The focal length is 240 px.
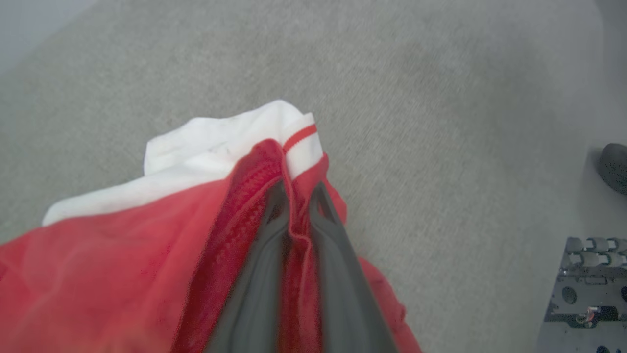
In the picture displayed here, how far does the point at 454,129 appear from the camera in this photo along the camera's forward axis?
17.9 cm

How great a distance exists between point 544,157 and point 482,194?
7.2 cm

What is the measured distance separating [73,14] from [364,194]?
347 millimetres

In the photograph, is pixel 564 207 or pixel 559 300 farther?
pixel 564 207

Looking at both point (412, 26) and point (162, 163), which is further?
point (412, 26)

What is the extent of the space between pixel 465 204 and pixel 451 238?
1.05 inches

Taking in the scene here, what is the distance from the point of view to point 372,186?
0.160 metres

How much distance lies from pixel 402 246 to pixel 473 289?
0.055 m

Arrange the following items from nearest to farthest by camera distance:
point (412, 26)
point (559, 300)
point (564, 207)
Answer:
point (559, 300)
point (564, 207)
point (412, 26)

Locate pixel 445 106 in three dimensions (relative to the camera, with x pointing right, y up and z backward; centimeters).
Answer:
(10.4, 4.9, -18.5)

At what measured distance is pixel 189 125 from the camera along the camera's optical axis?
16.1cm

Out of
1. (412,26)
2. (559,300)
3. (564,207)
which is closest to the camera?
(559,300)

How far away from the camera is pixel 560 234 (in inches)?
6.53

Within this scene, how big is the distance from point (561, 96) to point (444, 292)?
20.7 centimetres

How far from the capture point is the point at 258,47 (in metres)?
0.195

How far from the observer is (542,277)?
15.6 cm

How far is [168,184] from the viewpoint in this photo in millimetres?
135

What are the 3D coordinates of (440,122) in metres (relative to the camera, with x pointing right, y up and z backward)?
(0.097, 0.035, -0.180)

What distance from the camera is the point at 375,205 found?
0.514 feet

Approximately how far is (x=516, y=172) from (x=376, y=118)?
0.376 feet

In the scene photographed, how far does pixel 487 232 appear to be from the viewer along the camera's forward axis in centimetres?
16.2

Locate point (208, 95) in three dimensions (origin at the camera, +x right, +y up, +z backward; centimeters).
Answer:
(-7.7, 5.5, -17.9)

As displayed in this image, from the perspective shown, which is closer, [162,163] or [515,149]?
[162,163]
